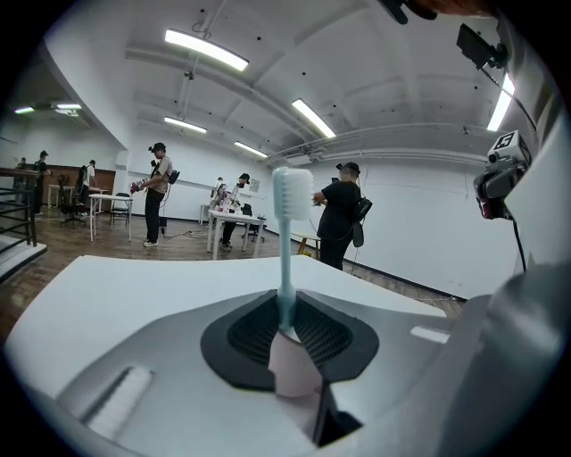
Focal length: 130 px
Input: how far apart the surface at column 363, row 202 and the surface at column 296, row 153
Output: Around 11.6ft, point to point.
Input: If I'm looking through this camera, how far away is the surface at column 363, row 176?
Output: It's about 10.4ft away.
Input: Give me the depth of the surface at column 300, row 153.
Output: Approximately 12.8ft.
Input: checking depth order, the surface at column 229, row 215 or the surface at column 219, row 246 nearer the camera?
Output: The surface at column 229, row 215, by the look of it.
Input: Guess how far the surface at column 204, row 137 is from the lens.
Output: Its depth is about 12.6ft.
